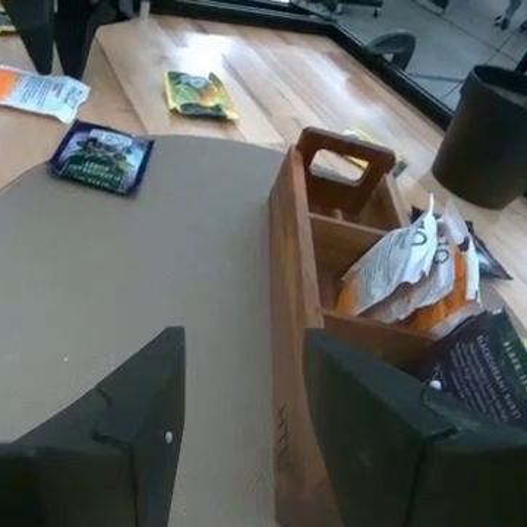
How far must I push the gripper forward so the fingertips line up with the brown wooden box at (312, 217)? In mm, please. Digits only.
178
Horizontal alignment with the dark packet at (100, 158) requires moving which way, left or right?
left
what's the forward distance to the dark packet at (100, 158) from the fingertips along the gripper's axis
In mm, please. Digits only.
254
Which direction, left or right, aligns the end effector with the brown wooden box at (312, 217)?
right
